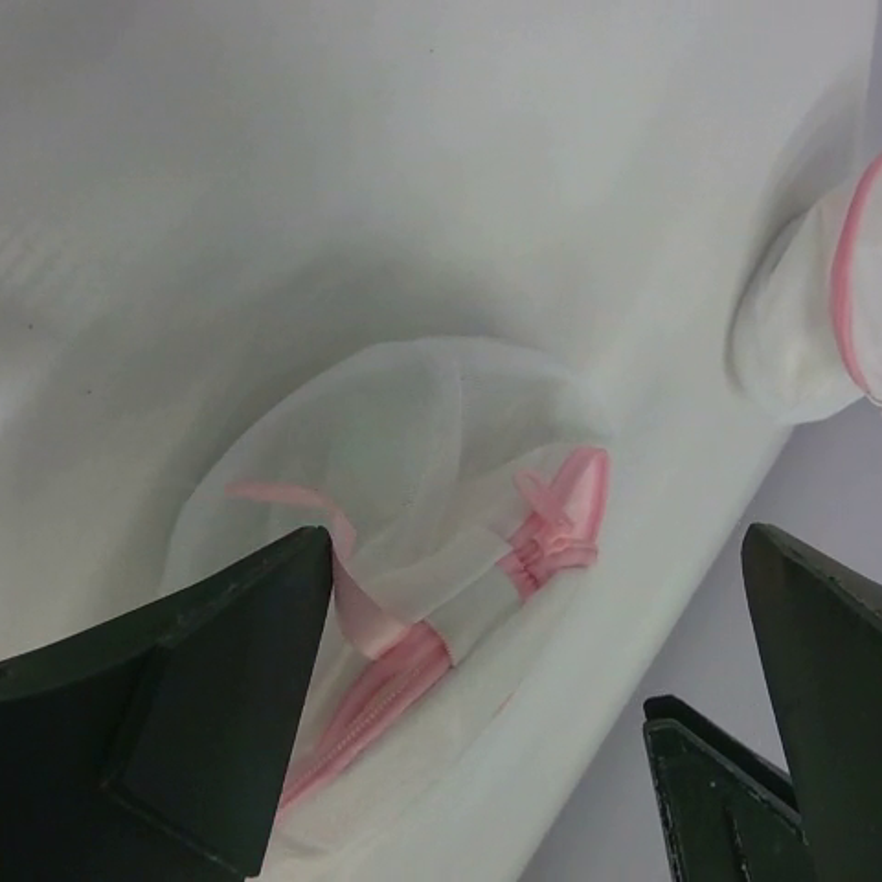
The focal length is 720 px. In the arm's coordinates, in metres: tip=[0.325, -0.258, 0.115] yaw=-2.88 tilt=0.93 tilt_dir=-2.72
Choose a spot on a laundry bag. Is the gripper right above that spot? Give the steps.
Laundry bag: pixel (859, 293)
Where the gripper would land: (245, 368)
Gap right in the image ≈ 0.333 m
Gap up in the image ≈ -0.109 m (as if seen from straight overhead; perspective puts the point's pixel above the landing spot)
Image right, in the arm's axes = (cos(yaw), sin(yaw)) = (cos(-2.88), sin(-2.88)) = (-0.966, -0.259)
Image up, in the arm's axes = (-sin(yaw), cos(yaw)) = (0.259, -0.966)
Move = gap right × image right + gap up × image up = 0.333 × (-0.966, -0.259) + (-0.109) × (0.259, -0.966) = (-0.350, 0.019) m
New position = tip + move = (0.325, -0.258) + (-0.350, 0.019) = (-0.025, -0.239) m
Length of the move = √((-0.350)² + 0.019²) = 0.351 m
Lined up (within 0.02 m)? 0.351 ≥ 0.02, so no
